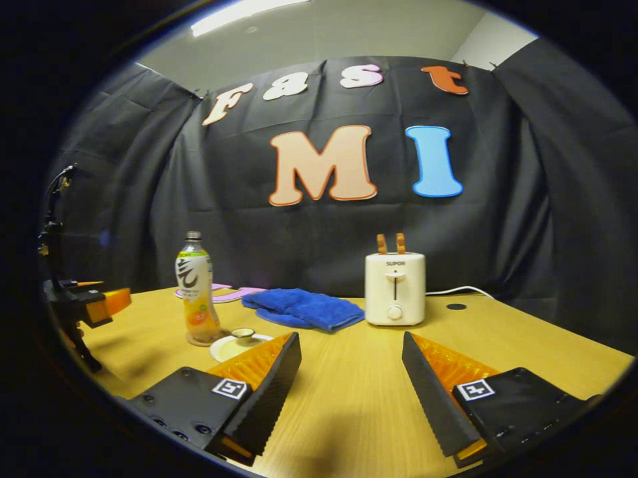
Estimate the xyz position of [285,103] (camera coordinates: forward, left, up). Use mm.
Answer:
(796, 190, 711)

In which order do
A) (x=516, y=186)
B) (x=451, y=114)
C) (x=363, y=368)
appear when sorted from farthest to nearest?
(x=451, y=114), (x=516, y=186), (x=363, y=368)

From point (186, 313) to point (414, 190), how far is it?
0.722 metres

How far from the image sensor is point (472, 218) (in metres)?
0.557

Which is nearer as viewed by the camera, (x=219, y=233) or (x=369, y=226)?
(x=369, y=226)

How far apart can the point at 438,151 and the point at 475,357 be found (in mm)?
707

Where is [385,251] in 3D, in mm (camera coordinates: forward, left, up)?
(492, -160, -34)

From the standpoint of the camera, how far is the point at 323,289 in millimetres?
754

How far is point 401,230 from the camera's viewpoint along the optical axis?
653 millimetres

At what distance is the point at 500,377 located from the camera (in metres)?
0.046

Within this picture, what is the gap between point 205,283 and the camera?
32.3 centimetres

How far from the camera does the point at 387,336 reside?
13.75 inches

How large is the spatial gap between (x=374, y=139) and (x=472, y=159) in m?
0.367

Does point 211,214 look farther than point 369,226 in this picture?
Yes

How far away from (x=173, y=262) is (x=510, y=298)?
4.994 feet

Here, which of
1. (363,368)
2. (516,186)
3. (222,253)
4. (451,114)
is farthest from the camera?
(222,253)

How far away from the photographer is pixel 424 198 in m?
0.620

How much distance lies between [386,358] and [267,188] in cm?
75.7

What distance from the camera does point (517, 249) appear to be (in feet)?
1.617

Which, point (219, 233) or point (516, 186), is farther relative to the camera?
point (219, 233)

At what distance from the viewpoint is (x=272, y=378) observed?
0.272 feet

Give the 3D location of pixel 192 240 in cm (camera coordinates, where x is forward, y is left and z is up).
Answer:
(33.0, 22.8, -0.2)

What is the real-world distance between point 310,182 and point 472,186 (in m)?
0.574
